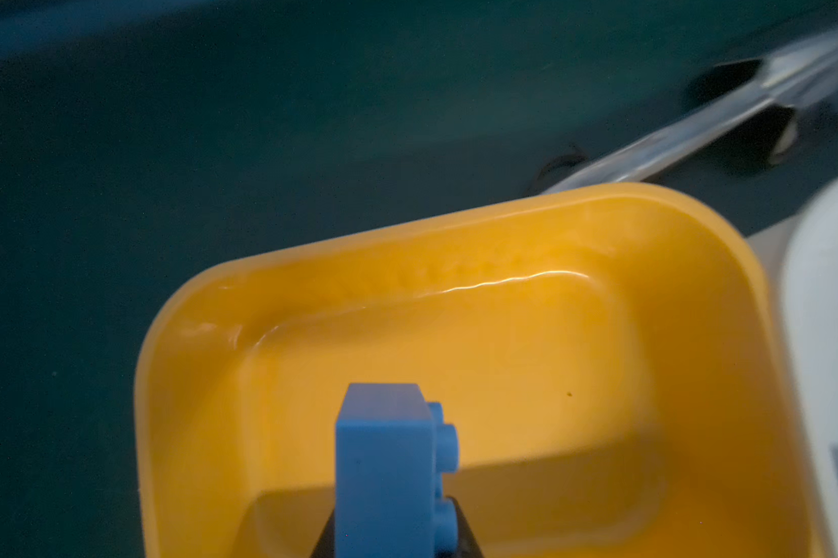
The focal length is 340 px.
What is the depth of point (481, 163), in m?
0.203
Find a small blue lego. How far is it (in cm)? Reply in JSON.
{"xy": [395, 438], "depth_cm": 6.1}
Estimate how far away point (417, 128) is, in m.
0.210
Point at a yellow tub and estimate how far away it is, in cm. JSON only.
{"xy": [571, 313], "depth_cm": 18.7}
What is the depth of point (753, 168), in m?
0.186
